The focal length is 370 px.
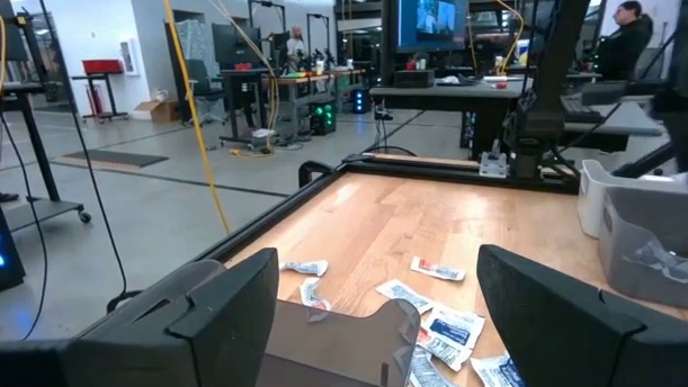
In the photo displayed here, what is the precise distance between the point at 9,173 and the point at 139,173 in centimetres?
111.1

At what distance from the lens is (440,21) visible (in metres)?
1.295

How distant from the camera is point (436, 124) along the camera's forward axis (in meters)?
4.589

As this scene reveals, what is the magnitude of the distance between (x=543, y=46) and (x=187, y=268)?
612 millimetres

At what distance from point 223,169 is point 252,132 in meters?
1.176

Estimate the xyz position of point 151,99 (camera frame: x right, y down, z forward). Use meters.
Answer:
(-2.889, -1.410, 5.422)

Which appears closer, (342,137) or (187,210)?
(187,210)

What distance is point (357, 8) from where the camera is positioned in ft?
16.092

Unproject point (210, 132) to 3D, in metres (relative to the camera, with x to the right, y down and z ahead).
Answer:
(-1.925, -0.881, 5.216)

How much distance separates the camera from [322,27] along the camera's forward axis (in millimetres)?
4988

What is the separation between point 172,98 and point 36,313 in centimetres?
465.1

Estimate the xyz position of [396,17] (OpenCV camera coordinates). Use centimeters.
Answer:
(16.1, -53.7, 110.9)

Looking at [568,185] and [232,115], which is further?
[232,115]

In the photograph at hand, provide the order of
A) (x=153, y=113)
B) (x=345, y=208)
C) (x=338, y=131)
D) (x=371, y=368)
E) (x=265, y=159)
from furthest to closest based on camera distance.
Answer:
(x=153, y=113)
(x=338, y=131)
(x=265, y=159)
(x=345, y=208)
(x=371, y=368)

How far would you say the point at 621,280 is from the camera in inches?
15.02

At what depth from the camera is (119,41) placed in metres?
5.165

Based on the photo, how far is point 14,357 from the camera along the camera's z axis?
1.40 inches

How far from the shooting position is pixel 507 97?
103.0 cm

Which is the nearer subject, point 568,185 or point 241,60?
point 568,185

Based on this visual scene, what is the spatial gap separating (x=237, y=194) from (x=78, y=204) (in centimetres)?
115.6

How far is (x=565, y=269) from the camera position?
0.430 m

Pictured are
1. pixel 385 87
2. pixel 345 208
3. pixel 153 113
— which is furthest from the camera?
pixel 153 113

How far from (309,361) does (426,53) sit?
120.7 centimetres
